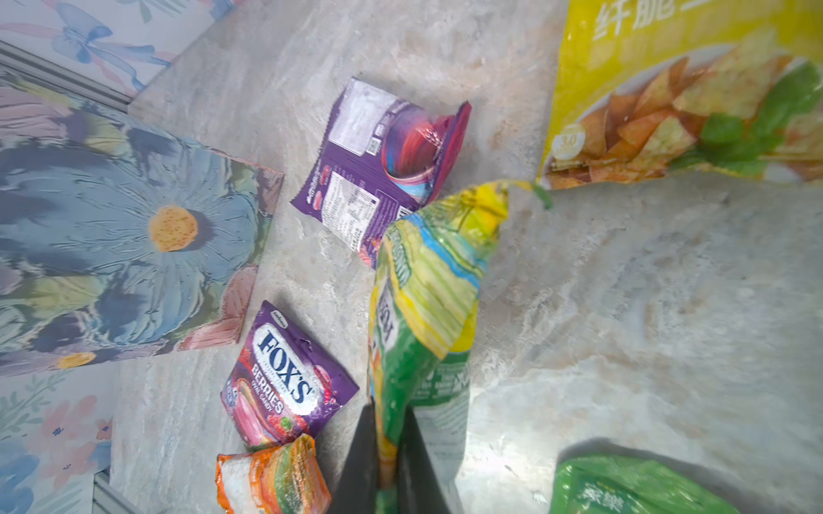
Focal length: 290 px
**Question:** Now find how far the yellow chips packet located at (690, 82) is from the purple packet located at (287, 389).
[a] 33.5 centimetres
[b] 57.7 centimetres
**Answer:** [a]

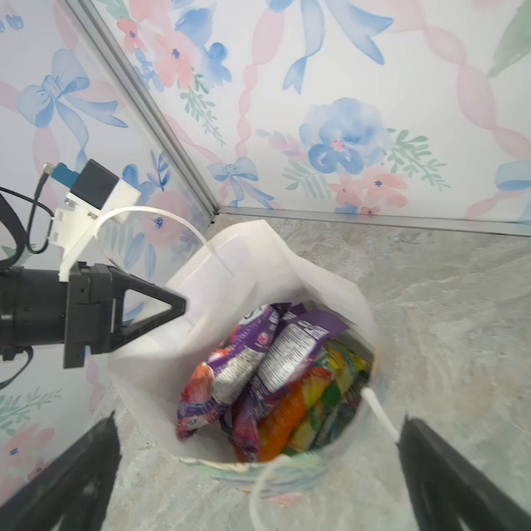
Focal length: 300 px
**Question:** Now find how far the bag located at (243, 271) is from the purple packet located at (219, 379).
[a] 10.6 centimetres
[b] 6.0 centimetres
[c] 3.4 centimetres
[d] 18.9 centimetres
**Answer:** [a]

